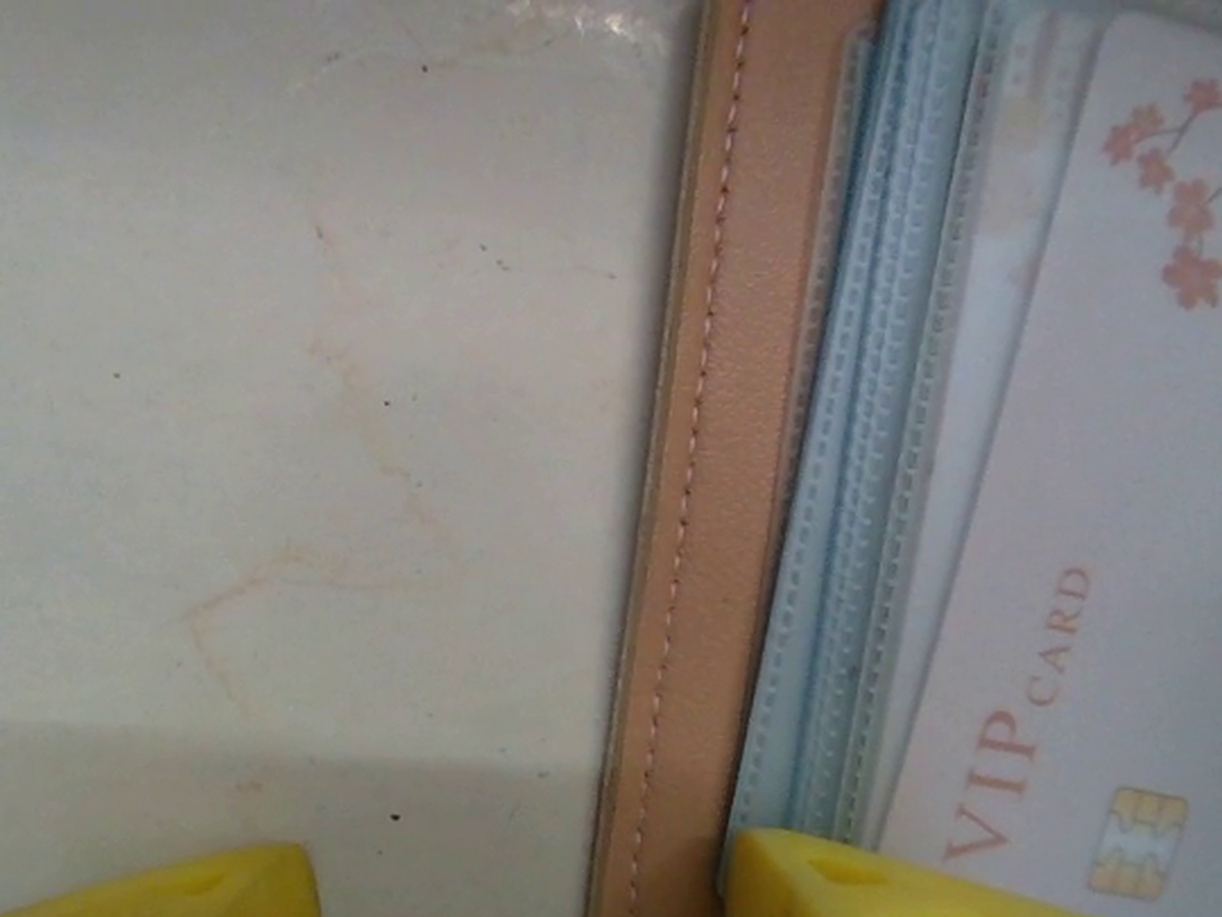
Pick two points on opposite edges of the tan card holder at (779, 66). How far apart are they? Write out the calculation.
Physical size ~ 1.4 cm
Opposite edges: (649, 468), (785, 490)
Apparent size = sqrt((785 - 649)**2 + (490 - 468)**2) = 138 px
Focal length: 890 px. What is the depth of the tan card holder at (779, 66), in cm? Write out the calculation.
Distance from the camera = focal length * physical size / apparent size = 890 * 1.4 / 138 = 9.0 cm
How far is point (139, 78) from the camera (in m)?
0.078
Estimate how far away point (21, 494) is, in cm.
8.0
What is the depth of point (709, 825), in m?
0.088
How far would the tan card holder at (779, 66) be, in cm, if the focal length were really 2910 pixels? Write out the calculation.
Distance from the camera = focal length * physical size / apparent size = 2910 * 1.4 / 138 = 29.5 cm
